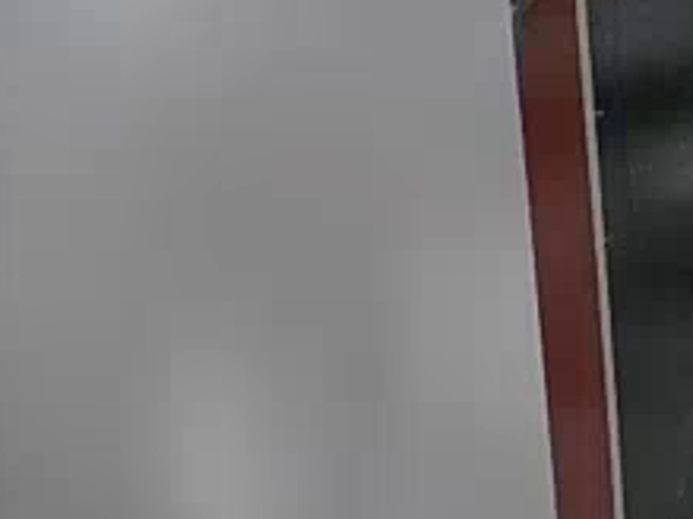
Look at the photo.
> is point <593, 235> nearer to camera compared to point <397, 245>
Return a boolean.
False
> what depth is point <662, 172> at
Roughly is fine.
3.7 m from the camera.
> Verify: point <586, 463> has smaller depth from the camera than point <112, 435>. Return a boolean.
False
